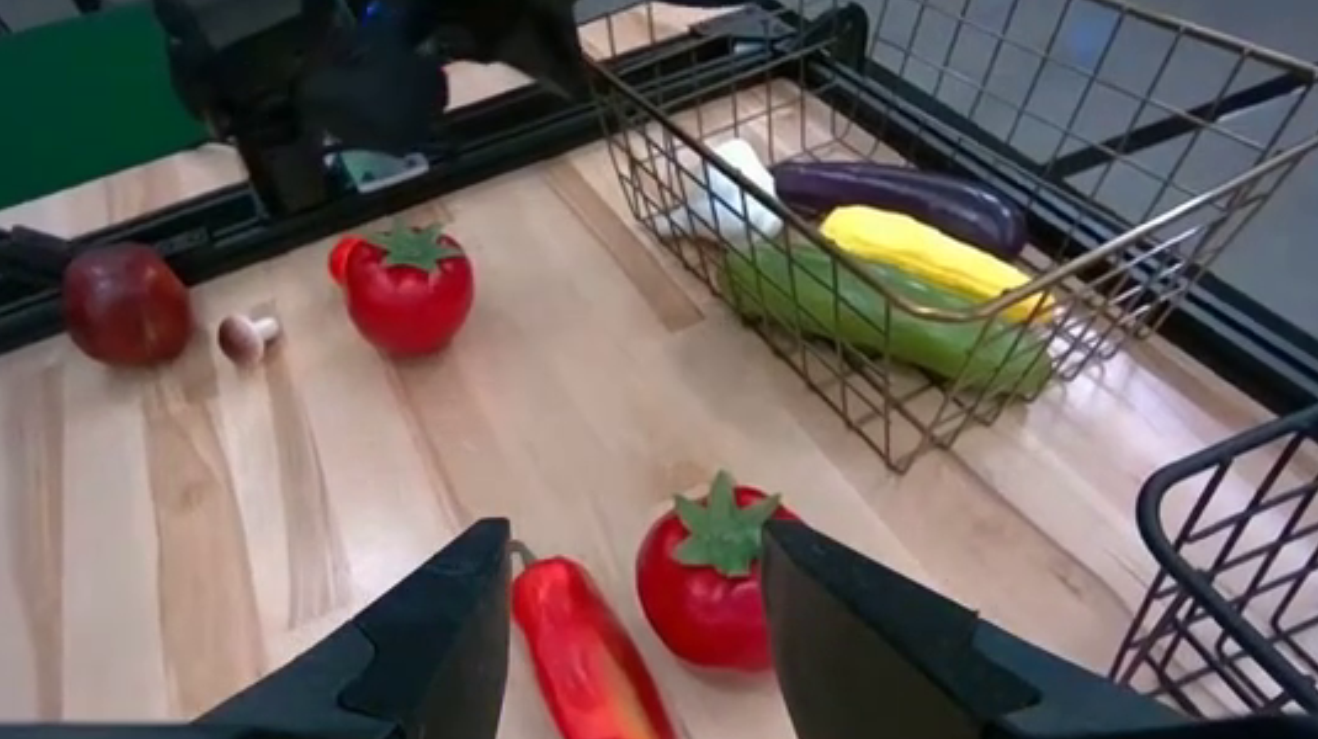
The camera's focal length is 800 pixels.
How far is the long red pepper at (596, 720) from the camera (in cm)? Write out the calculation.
Physical size ≈ 3.9 cm
Edge pixels: (562, 736), (658, 693)
Apparent size = √((658 − 562)² + (736 − 693)²) = 105 px
Depth = focal length × physical size ÷ apparent size = 800 × 3.9 ÷ 105 = 29.7 cm
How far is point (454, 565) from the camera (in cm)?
9.0
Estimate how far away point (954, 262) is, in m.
0.394
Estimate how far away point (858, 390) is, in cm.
39.6
